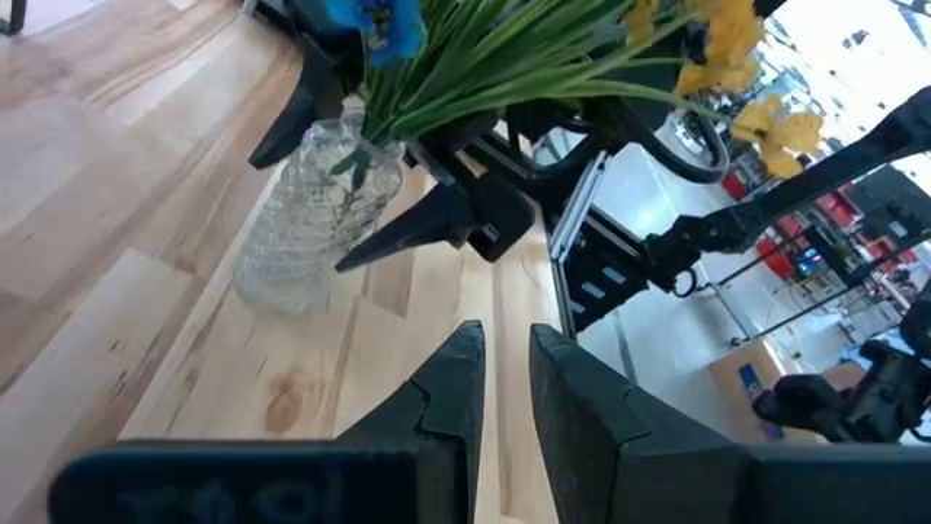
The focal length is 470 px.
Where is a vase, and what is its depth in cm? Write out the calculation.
Location: (325, 204)
Opposite edges: (272, 188), (354, 244)
Size in the image = √((354 − 272)² + (244 − 188)²) = 99 px
Real size ≈ 5.5 cm
Depth = focal length × real size / size in the image = 470 × 5.5 / 99 = 26.1 cm
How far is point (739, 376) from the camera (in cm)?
318.2
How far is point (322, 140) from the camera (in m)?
0.239
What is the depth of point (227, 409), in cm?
24.5
